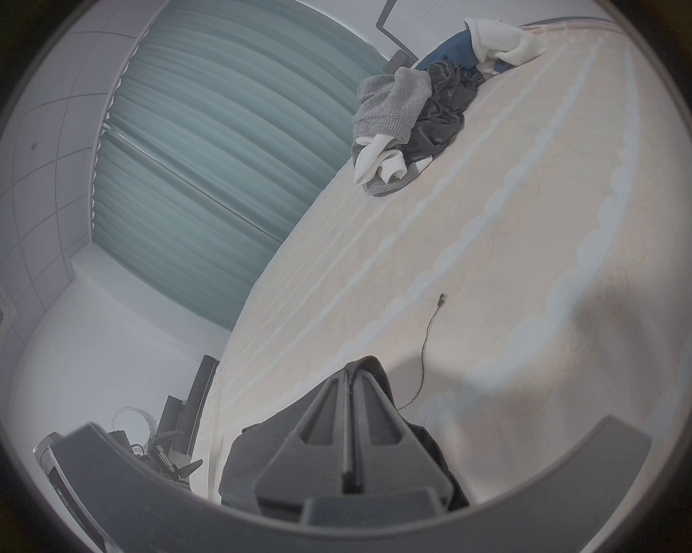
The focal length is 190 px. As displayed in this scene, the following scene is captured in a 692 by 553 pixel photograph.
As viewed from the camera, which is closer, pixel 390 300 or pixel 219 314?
pixel 390 300

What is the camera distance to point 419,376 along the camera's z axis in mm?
98

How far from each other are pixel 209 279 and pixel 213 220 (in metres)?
0.722

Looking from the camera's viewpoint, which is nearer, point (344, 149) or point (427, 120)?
point (427, 120)

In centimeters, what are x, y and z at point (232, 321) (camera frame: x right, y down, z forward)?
(-150.3, 58.9, 221.2)

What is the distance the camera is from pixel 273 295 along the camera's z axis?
0.550 m

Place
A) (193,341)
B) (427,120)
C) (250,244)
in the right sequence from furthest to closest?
(193,341)
(250,244)
(427,120)

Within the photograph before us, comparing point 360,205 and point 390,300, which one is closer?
point 390,300

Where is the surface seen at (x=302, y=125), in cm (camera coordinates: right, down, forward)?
(-31.8, -110.4, 111.4)

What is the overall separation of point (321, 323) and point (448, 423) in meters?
0.173

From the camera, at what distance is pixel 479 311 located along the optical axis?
89mm

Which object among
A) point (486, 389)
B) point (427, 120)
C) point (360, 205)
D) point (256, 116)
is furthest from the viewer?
point (256, 116)

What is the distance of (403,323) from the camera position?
0.424ft

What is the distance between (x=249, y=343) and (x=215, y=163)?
1508 mm

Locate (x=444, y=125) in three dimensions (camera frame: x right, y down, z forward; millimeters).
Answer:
(128, -197, 183)

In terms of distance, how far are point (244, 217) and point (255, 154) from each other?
54.7cm

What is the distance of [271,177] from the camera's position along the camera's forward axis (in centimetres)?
131.7

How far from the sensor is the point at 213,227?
148.7 cm

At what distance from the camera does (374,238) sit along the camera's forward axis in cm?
22.9

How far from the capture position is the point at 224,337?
7.174ft

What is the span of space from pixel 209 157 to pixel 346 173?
1.303m

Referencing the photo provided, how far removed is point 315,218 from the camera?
0.688 metres

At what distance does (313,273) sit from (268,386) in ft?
0.682
